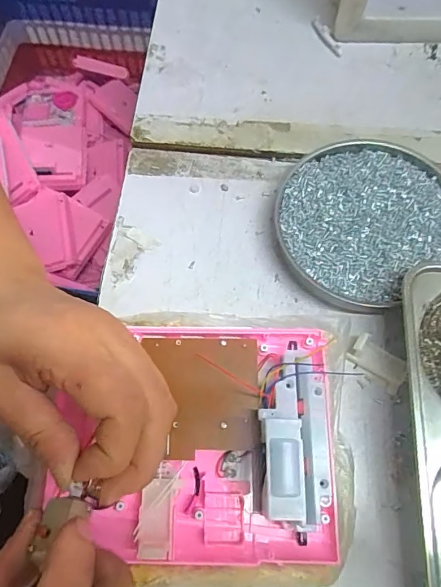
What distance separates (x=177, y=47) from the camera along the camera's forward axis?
42.4 centimetres

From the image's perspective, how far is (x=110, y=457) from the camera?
6.88 inches

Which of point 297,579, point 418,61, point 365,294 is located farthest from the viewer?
point 418,61

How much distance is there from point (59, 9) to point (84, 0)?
75mm

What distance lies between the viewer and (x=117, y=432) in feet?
0.572

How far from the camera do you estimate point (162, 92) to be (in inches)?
15.74

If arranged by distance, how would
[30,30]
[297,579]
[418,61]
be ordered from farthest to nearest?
[30,30] → [418,61] → [297,579]

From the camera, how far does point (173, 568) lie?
0.227 meters

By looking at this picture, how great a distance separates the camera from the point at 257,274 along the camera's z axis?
1.123 ft

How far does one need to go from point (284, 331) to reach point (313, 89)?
23.9 cm

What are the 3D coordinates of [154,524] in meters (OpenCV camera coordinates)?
(-0.036, 0.127, 0.234)

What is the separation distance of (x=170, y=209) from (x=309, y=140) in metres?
0.130

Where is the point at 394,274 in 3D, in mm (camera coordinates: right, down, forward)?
(122, -13, 320)

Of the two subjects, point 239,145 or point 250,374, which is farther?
point 239,145

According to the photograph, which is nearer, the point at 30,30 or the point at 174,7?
the point at 174,7

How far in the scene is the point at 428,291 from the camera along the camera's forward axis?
294 mm

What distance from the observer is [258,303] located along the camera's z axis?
0.335 meters

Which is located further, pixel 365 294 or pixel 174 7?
pixel 174 7

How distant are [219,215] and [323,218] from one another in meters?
0.081

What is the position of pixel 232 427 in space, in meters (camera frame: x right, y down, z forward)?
(0.007, 0.080, 0.261)

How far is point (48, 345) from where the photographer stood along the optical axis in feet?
0.587

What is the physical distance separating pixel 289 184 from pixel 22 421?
0.250 metres

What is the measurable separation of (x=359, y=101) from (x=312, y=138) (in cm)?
5.4
